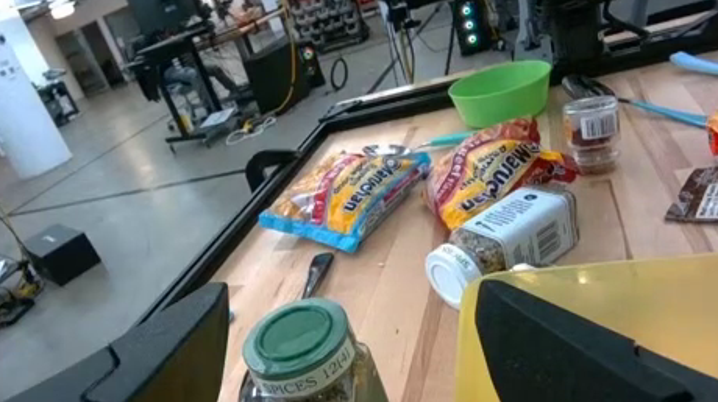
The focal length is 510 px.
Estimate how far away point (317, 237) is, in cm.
47.8
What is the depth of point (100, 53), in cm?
581.9
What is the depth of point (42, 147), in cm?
521.7
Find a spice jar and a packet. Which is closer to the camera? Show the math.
Spice jar: at (523, 232), depth ≈ 32.6 cm
Packet: at (498, 162), depth ≈ 38.8 cm
Depths: 32.6 < 38.8
Closer: spice jar
